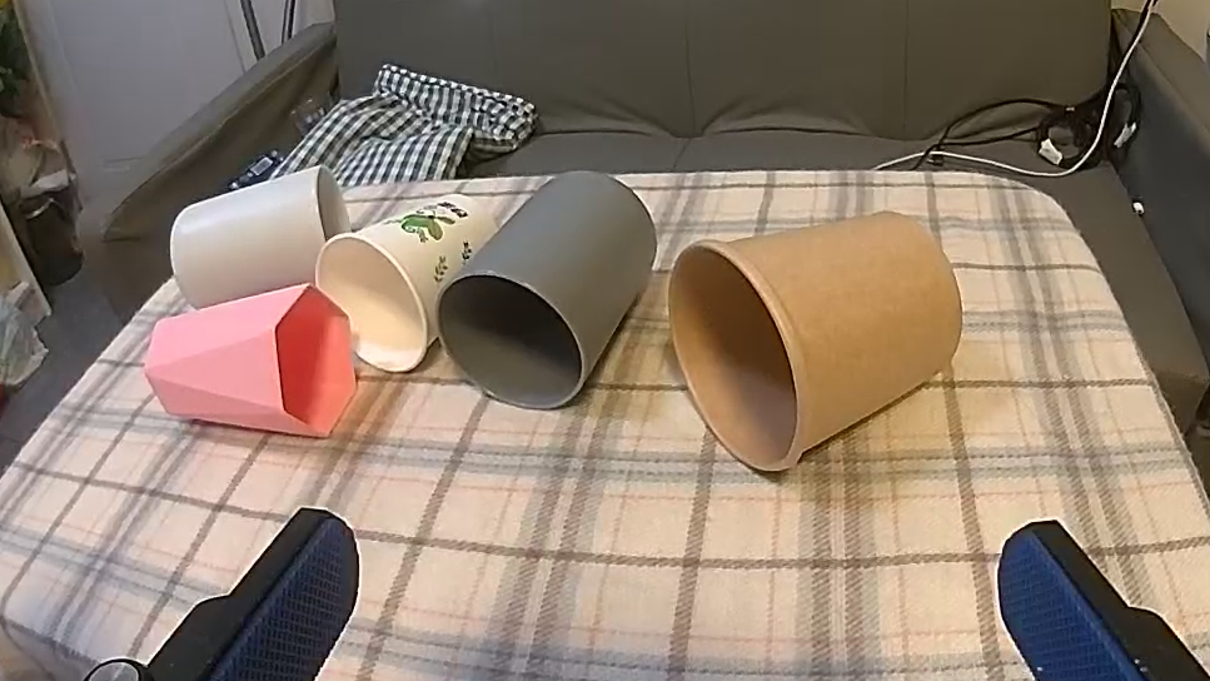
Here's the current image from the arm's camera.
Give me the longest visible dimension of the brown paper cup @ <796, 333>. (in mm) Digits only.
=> 115
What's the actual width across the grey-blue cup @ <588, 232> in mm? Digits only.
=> 65
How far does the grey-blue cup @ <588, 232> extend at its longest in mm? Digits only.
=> 114
